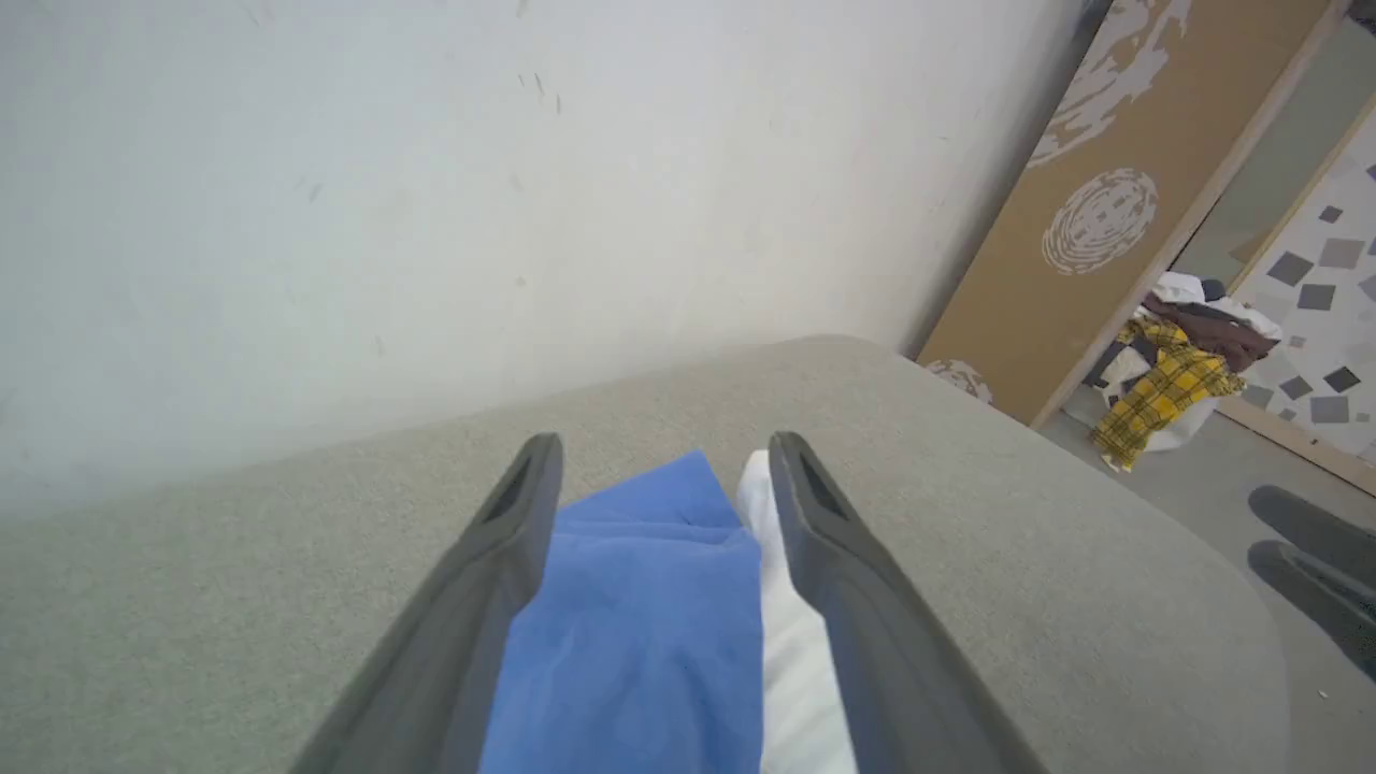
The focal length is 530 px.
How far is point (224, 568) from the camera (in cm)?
22.8
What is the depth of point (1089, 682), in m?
0.274
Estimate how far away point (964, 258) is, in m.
1.158
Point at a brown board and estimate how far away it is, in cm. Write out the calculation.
Location: (1108, 203)
Endpoints: (1045, 131), (1187, 220)
Size in pixels = √((1187 - 1045)² + (220 - 131)²) = 168 px
Physical size ≈ 24.0 cm
Distance from the camera = focal length · physical size / size in pixels = 530 · 24.0 / 168 = 75.7 cm
